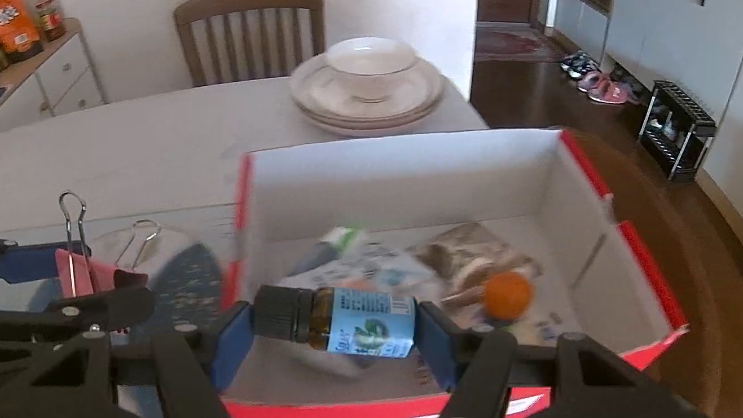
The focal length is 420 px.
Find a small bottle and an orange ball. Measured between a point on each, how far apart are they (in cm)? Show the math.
Small bottle: at (331, 319), depth ≈ 13.2 cm
Orange ball: at (506, 293), depth ≈ 26.9 cm
Gap across the image ≈ 12.1 cm
Depth gap = 26.9 − 13.2 = 13.7 cm
Straight-line distance = √(gap across the image² + depth gap²) = √(12.1² + 13.7²) = 18.3 cm
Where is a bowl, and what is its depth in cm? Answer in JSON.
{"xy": [368, 64], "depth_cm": 50.4}
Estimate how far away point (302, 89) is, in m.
0.526
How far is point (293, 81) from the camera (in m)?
0.534
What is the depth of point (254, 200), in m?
0.333
